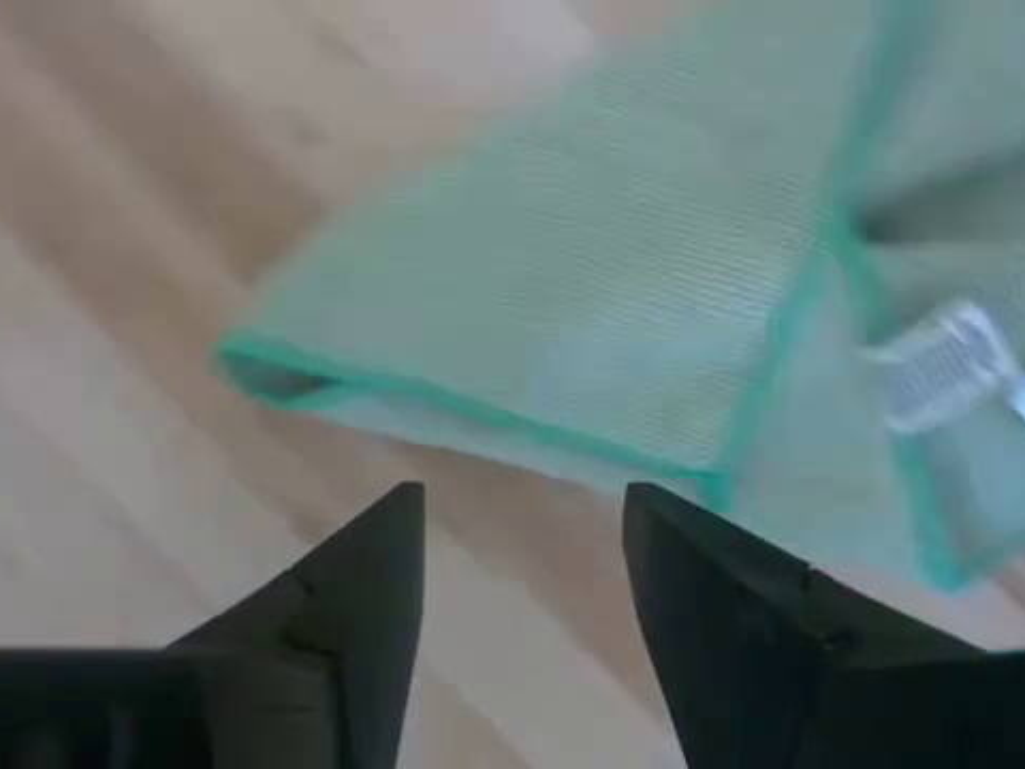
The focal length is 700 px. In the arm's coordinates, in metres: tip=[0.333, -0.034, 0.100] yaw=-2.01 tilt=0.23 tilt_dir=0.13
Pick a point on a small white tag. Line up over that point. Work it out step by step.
Small white tag: at (942, 366)
Spot straight below the gripper: (539, 389)
Offset right in the picture: about 0.120 m
Offset up in the picture: about 0.009 m
Picture right, in the arm's axes = (cos(yaw), sin(yaw)) = (cos(-2.01), sin(-2.01)) = (-0.425, -0.905)
Picture up, in the arm's axes = (-sin(yaw), cos(yaw)) = (0.905, -0.425)
Move = offset right * picture right + offset up * picture up = 0.120 * (-0.425, -0.905) + 0.009 * (0.905, -0.425) = (-0.043, -0.112) m
Goal = tip + move = (0.333, -0.034) + (-0.043, -0.112) = (0.290, -0.146) m
Distance to move = sqrt((-0.043)^2 + (-0.112)^2) = 0.120 m
Lined up before moving (within 0.02 m)? 0.120 >= 0.02, so no
